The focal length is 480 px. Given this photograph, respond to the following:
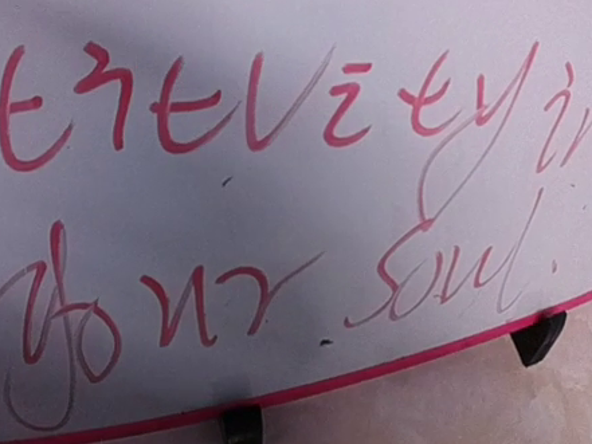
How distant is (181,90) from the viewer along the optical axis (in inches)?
3.75

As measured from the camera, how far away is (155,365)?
0.130 m

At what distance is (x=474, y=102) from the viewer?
4.89 inches

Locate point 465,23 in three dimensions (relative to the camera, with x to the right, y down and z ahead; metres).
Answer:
(0.044, -0.051, 0.111)

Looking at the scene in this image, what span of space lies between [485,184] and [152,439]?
14.5 cm

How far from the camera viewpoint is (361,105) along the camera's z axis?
0.112 meters

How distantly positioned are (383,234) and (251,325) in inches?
1.82

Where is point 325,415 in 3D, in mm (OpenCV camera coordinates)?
(13, 75, 175)

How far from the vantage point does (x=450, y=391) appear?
0.190 meters

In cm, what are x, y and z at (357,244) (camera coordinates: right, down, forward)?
(1.8, 0.6, 13.4)

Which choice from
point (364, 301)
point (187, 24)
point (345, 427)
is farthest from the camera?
point (345, 427)

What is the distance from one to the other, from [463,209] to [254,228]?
0.223 ft

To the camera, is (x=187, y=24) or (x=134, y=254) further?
(x=134, y=254)

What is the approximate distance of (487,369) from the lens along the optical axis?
199 mm

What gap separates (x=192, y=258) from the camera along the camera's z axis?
11.7 centimetres

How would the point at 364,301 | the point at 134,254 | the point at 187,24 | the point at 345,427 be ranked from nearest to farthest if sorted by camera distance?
the point at 187,24 → the point at 134,254 → the point at 364,301 → the point at 345,427

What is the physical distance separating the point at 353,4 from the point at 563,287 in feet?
0.537

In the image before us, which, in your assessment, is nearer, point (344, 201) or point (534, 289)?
point (344, 201)

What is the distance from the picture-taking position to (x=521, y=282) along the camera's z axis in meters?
0.177

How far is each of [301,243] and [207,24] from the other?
0.062 meters

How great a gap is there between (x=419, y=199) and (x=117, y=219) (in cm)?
8.3

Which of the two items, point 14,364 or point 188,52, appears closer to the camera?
point 188,52

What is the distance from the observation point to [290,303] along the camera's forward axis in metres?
0.136
